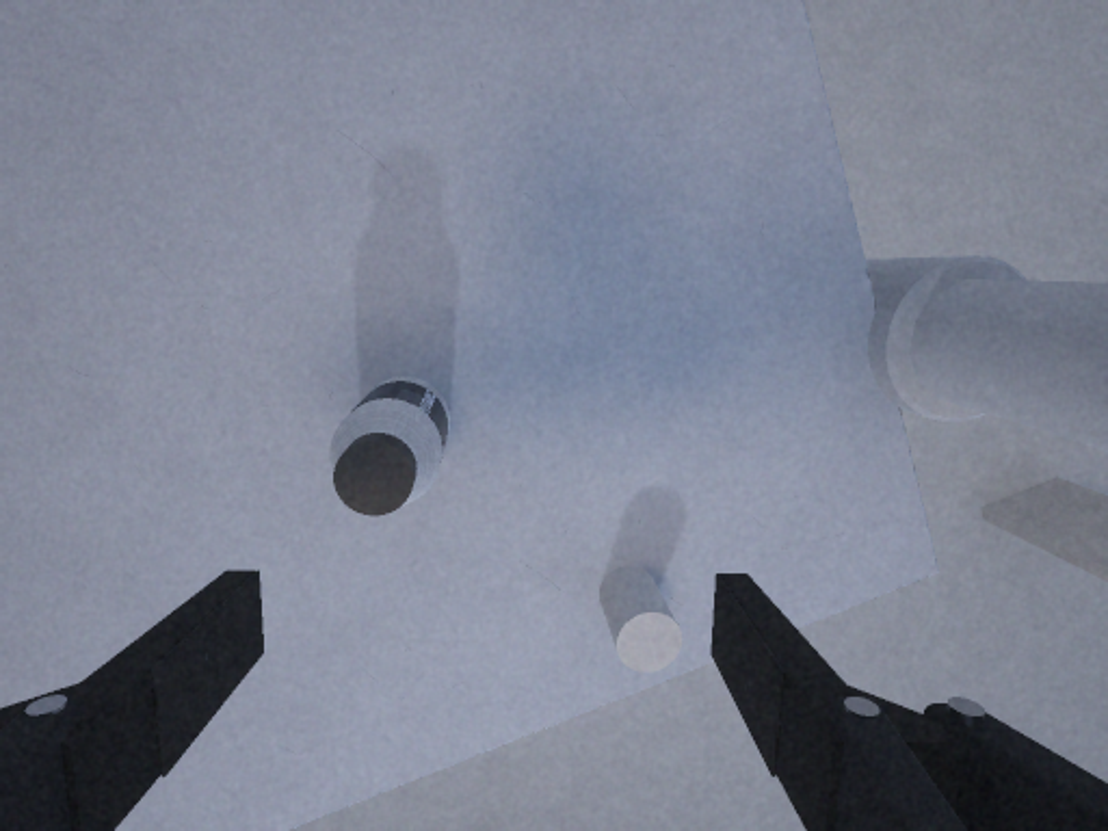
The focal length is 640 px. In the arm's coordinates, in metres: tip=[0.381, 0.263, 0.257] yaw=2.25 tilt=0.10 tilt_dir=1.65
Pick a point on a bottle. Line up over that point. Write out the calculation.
Bottle: pixel (390, 446)
Going straight down, the gripper lands at: (487, 413)
Gap right in the image ≈ -0.037 m
Gap up in the image ≈ 0.009 m (as if seen from straight overhead; perspective puts the point's pixel below the landing spot)
Image right, in the arm's axes = (cos(yaw), sin(yaw)) = (cos(2.25), sin(2.25)) = (-0.628, 0.778)
Image up, in the arm's axes = (-sin(yaw), cos(yaw)) = (-0.778, -0.628)
Move = gap right · image right + gap up · image up = -0.037 · (-0.628, 0.778) + 0.009 · (-0.778, -0.628) = (0.016, -0.034) m
Target = tip + move = (0.381, 0.263) + (0.016, -0.034) = (0.397, 0.229) m
Distance to move = √(0.016² + (-0.034)²) = 0.038 m
Lined up before the move (within 0.02 m)? 0.038 ≥ 0.02, so no
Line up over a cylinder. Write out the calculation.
Cylinder: pixel (639, 620)
Going straight down, the gripper lands at: (487, 413)
Gap right in the image ≈ 0.076 m
Gap up in the image ≈ -0.095 m
Image right, in the arm's axes = (cos(yaw), sin(yaw)) = (cos(2.25), sin(2.25)) = (-0.628, 0.778)
Image up, in the arm's axes = (-sin(yaw), cos(yaw)) = (-0.778, -0.628)
Move = gap right · image right + gap up · image up = 0.076 · (-0.628, 0.778) + (-0.095) · (-0.778, -0.628) = (0.026, 0.119) m
Target = tip + move = (0.381, 0.263) + (0.026, 0.119) = (0.407, 0.382) m
Distance to move = √(0.026² + 0.119²) = 0.122 m
Lined up before the move (within 0.02 m)? 0.122 ≥ 0.02, so no
